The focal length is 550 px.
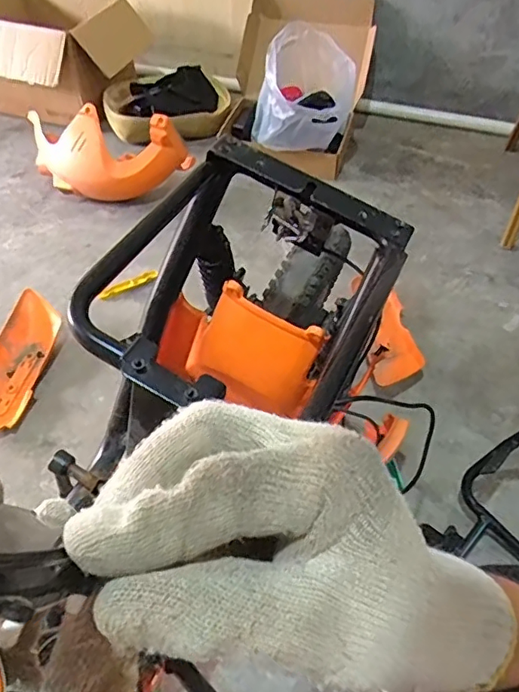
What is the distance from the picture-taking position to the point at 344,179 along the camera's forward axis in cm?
165.8

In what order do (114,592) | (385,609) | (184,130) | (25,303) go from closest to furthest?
(114,592) < (385,609) < (25,303) < (184,130)

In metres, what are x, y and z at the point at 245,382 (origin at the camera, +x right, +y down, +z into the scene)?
(-0.017, 0.044, 0.659)

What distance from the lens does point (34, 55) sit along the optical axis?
5.028 ft

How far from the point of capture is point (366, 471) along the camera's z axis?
18.2 centimetres

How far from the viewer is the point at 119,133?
1685mm

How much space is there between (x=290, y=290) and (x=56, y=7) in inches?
63.62

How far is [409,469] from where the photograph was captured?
1025 millimetres

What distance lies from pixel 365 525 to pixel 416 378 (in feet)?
3.133

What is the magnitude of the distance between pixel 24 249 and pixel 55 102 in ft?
1.899

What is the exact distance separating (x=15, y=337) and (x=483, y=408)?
97.2cm

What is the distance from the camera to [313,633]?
166mm

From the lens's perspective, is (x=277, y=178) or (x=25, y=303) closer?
(x=277, y=178)

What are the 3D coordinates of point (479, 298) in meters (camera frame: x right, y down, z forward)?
(0.524, -0.114, 1.311)

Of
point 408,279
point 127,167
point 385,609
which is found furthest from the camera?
point 127,167

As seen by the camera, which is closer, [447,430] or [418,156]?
[447,430]

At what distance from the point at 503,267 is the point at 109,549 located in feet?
4.684

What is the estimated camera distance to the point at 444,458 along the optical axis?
41.32 inches

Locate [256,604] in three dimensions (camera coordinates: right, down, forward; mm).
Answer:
(-1, 77, 163)

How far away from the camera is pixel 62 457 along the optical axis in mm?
679

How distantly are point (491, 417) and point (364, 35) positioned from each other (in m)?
1.334

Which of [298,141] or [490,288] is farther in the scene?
[298,141]

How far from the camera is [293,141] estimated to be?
1.511 metres
